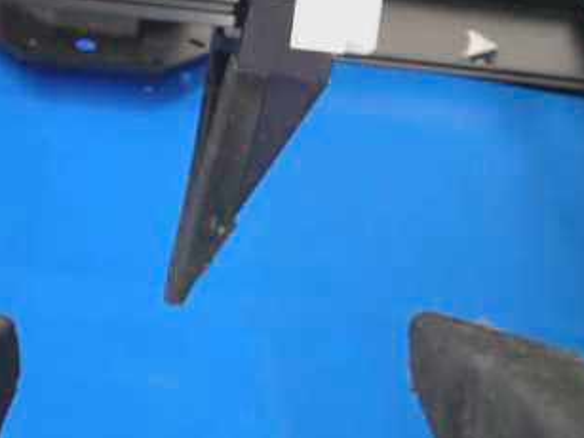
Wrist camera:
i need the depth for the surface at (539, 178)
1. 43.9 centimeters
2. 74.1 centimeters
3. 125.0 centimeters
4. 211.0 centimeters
2
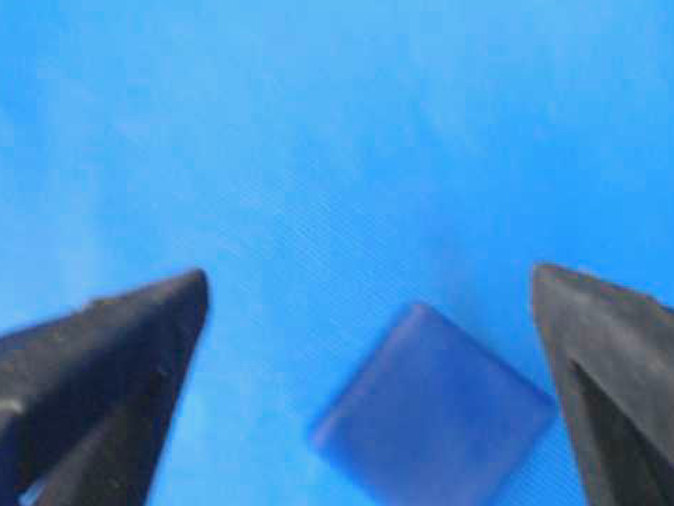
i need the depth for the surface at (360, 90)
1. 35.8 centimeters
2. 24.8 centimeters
2
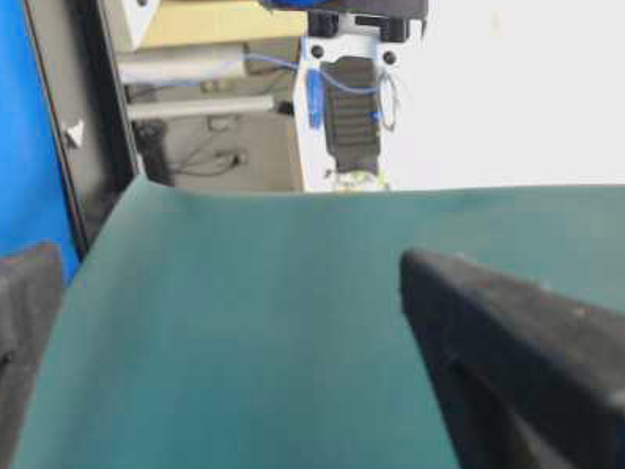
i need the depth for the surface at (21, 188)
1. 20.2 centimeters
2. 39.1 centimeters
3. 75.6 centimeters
3
